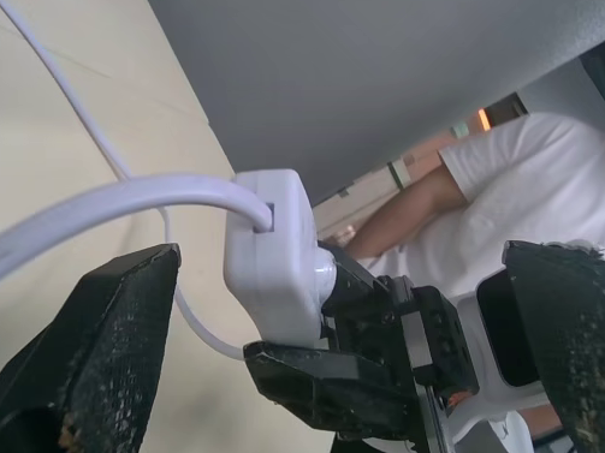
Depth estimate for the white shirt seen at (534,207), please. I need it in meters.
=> 0.792 m.
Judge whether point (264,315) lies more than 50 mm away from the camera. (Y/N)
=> Y.
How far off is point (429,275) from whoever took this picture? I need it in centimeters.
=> 84.1 cm.
